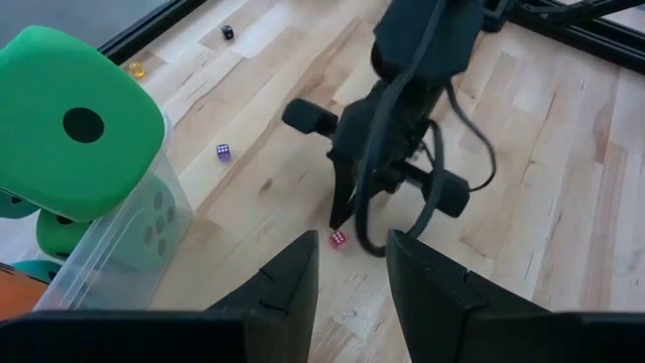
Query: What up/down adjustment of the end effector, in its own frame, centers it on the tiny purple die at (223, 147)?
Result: The up/down offset of the tiny purple die at (223, 147) from the tool axis, in the gripper's own frame, is 0.034 m down.
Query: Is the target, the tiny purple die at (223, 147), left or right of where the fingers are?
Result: For the tiny purple die at (223, 147), it's left.
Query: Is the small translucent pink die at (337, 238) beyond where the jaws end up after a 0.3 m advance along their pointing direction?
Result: no
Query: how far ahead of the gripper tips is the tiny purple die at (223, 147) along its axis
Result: 0.276 m in the pointing direction.
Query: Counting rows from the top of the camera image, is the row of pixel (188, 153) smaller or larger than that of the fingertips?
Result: The row number is smaller for pixel (188, 153).
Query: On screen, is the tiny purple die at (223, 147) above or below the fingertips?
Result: The tiny purple die at (223, 147) appears above the fingertips in the picture.
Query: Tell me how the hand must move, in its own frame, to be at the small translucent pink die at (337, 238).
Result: You'd move 0.002 m to the right, 0.117 m down and 0.212 m forward.
